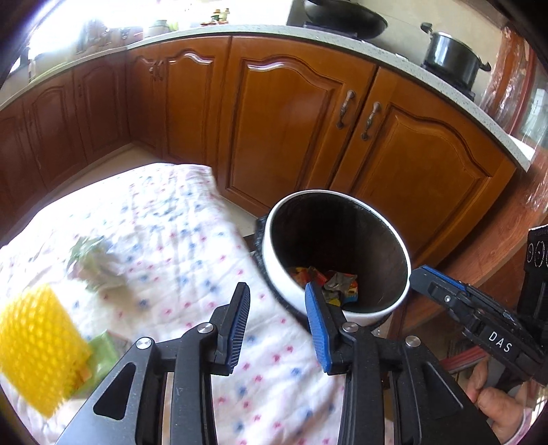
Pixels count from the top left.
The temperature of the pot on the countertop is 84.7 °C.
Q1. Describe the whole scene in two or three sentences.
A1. A black robotic gripper reaches over a table covered with a pale, floral-patterned cloth in a kitchen. A round bin with a white rim and dark interior holds some colourful wrappers, while a crumpled pale item and a bright yellow object are on the left. Behind them are brown wooden cabinets under a curved countertop with dark cookware on it.

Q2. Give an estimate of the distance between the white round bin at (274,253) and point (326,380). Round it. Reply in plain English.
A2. Measured point to point, the white round bin at (274,253) and point (326,380) are 13 centimetres apart.

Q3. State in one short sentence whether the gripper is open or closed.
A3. The gripper is open.

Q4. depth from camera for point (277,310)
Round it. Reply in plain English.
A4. Point (277,310) sits 20 centimetres from the camera.

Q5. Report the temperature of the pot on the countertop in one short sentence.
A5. The pot's temperature is 84.7 °C.

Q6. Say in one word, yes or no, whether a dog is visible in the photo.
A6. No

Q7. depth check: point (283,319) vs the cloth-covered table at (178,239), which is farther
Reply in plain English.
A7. As for point (283,319) and the cloth-covered table at (178,239), the farther away is the cloth-covered table at (178,239).

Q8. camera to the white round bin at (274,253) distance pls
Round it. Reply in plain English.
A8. From the lens, the white round bin at (274,253) is about 21 centimetres away.

